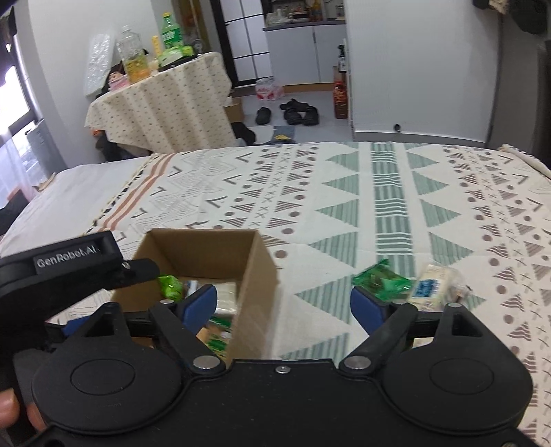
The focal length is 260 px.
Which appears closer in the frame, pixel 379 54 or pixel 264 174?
pixel 264 174

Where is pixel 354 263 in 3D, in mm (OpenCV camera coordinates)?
(95, 50, 331)

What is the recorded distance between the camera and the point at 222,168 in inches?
23.46

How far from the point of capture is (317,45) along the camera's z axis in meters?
2.047

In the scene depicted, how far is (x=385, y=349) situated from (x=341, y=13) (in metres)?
3.043

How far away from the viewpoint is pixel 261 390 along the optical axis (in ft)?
0.155

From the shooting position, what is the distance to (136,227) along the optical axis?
18.97 inches

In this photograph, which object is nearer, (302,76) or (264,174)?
(264,174)

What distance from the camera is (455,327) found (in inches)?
2.83

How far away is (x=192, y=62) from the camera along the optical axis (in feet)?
2.327

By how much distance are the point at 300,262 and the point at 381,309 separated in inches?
9.92

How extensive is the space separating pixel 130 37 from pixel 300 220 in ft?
2.668

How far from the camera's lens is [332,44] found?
2.005m

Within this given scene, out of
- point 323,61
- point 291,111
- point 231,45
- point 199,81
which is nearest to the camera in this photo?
point 199,81

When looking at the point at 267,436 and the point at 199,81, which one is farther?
the point at 199,81

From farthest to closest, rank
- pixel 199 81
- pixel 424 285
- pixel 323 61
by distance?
pixel 323 61, pixel 199 81, pixel 424 285

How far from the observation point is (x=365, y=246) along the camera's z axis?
351mm

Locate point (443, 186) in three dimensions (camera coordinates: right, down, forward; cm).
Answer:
(30.2, -7.4, 41.1)

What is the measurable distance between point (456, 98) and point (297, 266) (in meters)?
1.499

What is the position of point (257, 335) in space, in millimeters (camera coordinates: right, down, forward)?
(-24, 103, 225)

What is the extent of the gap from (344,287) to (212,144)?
2.540 ft

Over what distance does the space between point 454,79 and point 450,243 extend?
134.2 cm

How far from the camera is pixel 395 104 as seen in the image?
4.234 ft
